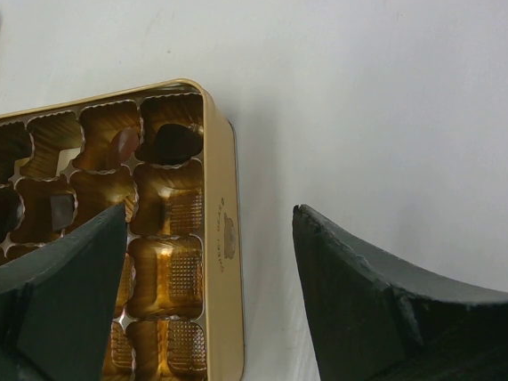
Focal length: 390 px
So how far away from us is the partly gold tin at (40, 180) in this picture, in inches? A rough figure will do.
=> 10 inches
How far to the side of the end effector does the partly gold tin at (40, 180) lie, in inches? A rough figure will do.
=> 4 inches to the left
